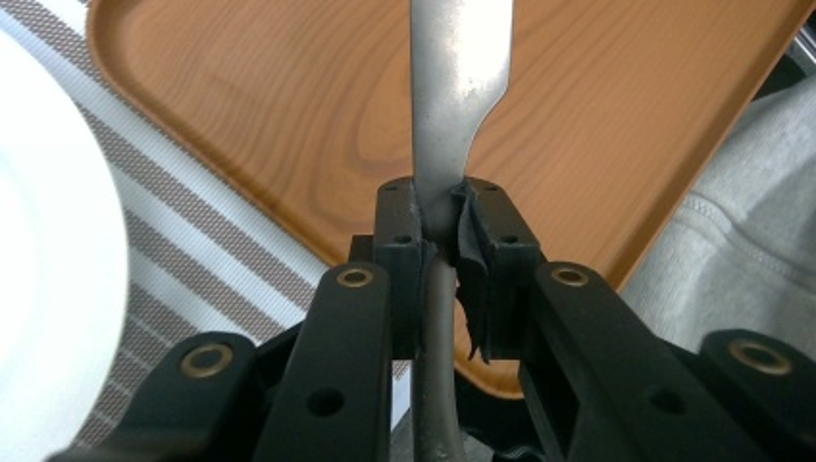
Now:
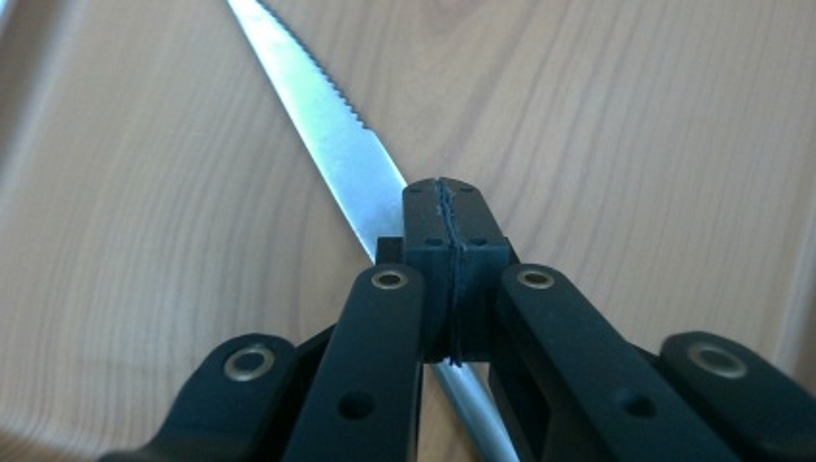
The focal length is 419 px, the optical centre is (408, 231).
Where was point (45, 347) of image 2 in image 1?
[194, 57]
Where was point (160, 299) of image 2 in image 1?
[282, 64]
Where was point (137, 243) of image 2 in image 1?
[281, 24]
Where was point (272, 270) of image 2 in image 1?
[358, 81]
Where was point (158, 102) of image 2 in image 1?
out of view
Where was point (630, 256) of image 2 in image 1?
[559, 170]
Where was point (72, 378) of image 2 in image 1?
[204, 84]
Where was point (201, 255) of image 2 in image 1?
[318, 50]
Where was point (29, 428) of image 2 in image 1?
[167, 99]
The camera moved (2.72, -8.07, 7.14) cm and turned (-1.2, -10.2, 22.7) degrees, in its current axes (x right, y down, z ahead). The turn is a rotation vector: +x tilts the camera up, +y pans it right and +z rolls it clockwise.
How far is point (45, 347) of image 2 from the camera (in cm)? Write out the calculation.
In image 1: (194, 57)
Lens distortion: small
With the camera's turn undone = (194, 57) rotated by (1.2, 10.2, -22.7) degrees = (231, 137)
Parallax in y = 137 − 347 = -210 px
Pixels from centre = 137 − 231 = -94 px
Depth = (focal length × move down − pixels from centre × move ahead) / parallax = (419 × (-8.07) − (-94) × 7.14) / (-210) = (-3381.33 − (-671.16)) / (-210) = -2710.17 / (-210) = 12.9 cm
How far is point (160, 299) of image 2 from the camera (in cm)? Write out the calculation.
In image 1: (282, 64)
Lens distortion: small
With the camera's turn undone = (282, 64) rotated by (1.2, 10.2, -22.7) degrees = (304, 107)
Parallax in y = 107 − 299 = -192 px
Pixels from centre = 107 − 231 = -124 px
Depth = (focal length × move down − pixels from centre × move ahead) / parallax = (419 × (-8.07) − (-124) × 7.14) / (-192) = (-3381.33 − (-885.36)) / (-192) = -2495.97 / (-192) = 13.0 cm
